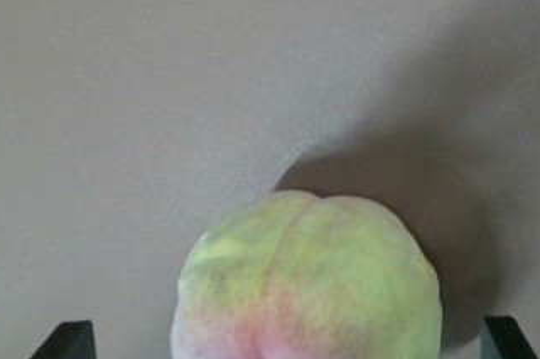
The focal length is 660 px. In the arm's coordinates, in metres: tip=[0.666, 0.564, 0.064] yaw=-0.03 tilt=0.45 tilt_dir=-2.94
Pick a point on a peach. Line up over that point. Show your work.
Peach: at (307, 327)
Spot straight below the gripper: (290, 331)
Error right in the picture ~ 0.004 m
Error up in the picture ~ 0.001 m
Picture right, in the arm's axes = (cos(yaw), sin(yaw)) = (cos(-0.03), sin(-0.03)) = (1.000, -0.030)
Picture up, in the arm's axes = (-sin(yaw), cos(yaw)) = (0.030, 1.000)
Move = error right * picture right + error up * picture up = 0.004 * (1.000, -0.030) + 0.001 * (0.030, 1.000) = (0.004, 0.001) m
Goal = tip + move = (0.666, 0.564) + (0.004, 0.001) = (0.670, 0.565) m
Length of the move = sqrt(0.004**2 + 0.001**2) = 0.004 m
Lined up before the move (within 0.02 m)? 0.004 < 0.02, so yes
